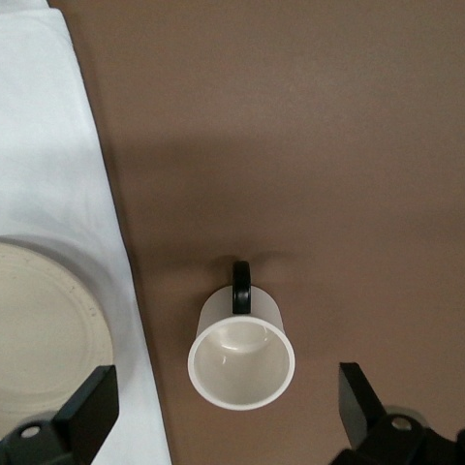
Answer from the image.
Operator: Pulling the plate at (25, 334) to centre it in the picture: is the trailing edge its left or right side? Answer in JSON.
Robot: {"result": "left"}
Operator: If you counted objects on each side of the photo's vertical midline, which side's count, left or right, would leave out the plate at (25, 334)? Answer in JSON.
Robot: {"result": "right"}
